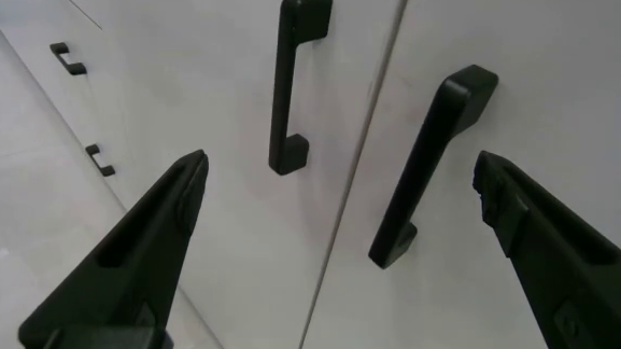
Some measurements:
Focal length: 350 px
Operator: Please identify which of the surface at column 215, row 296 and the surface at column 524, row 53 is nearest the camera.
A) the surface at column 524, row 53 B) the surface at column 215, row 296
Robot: A
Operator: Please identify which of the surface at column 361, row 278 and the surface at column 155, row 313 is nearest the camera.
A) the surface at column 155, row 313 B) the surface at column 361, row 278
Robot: A
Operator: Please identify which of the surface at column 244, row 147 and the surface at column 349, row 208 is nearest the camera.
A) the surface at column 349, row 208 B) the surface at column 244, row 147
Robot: A
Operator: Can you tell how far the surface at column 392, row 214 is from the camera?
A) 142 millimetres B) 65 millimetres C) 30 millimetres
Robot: A
